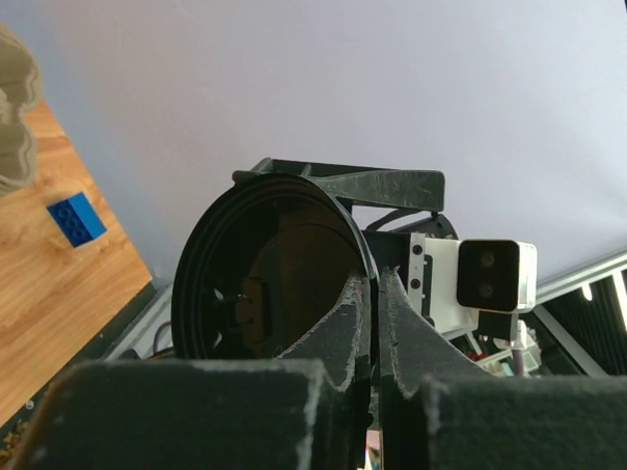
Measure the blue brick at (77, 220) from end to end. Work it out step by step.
True size ≈ 6.0 cm
Opposite edges: (65, 200), (90, 240)
Apparent size = √((90 − 65)² + (240 − 200)²) = 47 px
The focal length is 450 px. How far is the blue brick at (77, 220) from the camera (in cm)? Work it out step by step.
Distance = focal length × true size / apparent size = 450 × 6.0 / 47 = 57.4 cm
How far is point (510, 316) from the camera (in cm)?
25.4
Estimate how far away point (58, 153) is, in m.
0.66
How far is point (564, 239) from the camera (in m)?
0.87
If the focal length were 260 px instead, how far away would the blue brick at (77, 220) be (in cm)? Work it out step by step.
Distance = focal length × true size / apparent size = 260 × 6.0 / 47 = 33.2 cm
